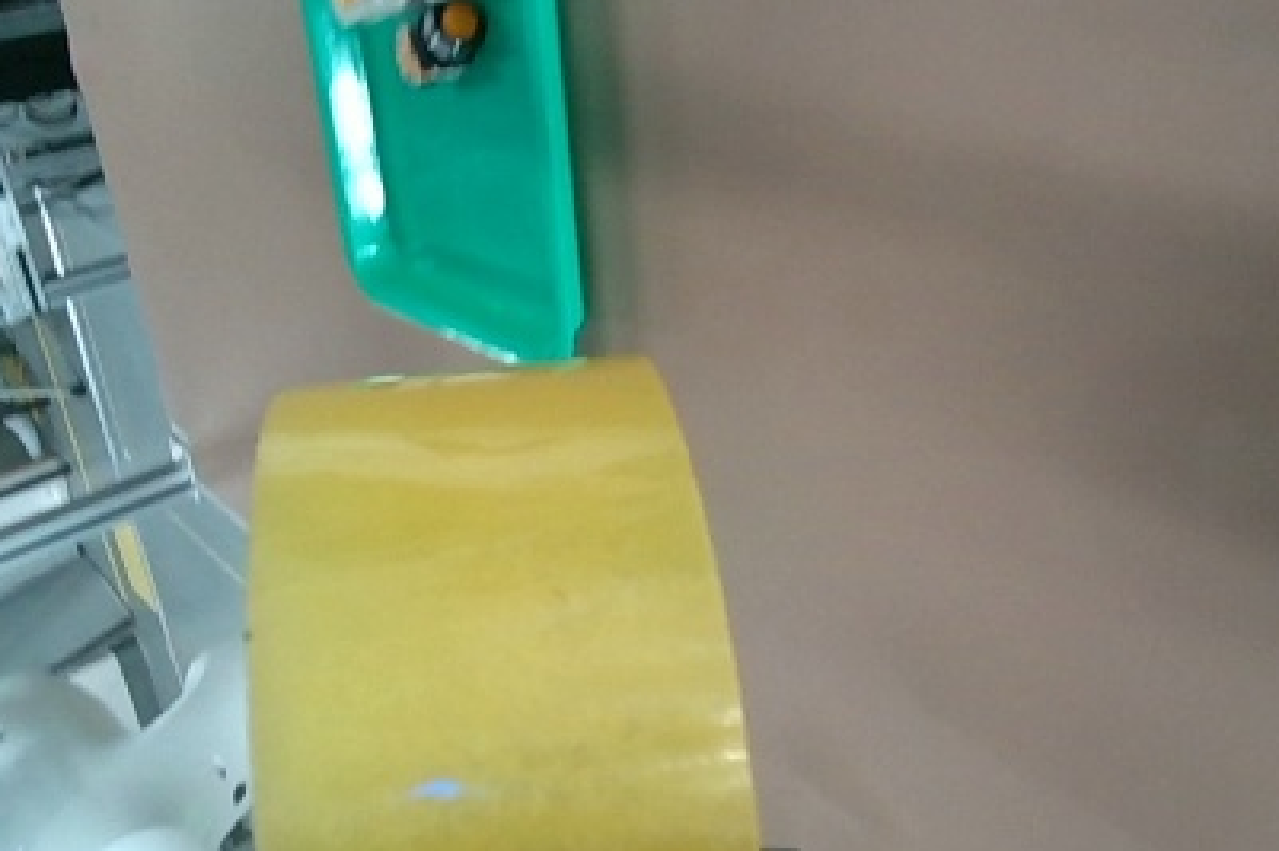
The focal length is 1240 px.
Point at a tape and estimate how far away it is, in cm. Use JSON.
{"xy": [495, 811], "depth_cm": 12.6}
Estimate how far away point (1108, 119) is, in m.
0.471
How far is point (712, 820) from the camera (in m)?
0.128
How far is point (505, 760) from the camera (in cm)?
12.7
